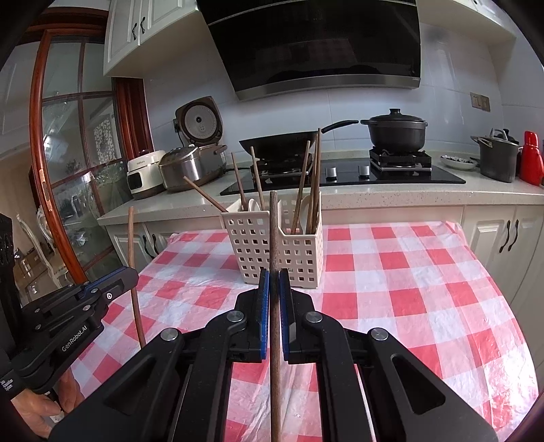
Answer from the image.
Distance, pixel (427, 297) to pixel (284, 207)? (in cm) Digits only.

30.4

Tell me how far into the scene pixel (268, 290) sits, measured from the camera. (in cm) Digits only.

10.1

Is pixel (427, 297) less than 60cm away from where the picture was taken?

Yes.

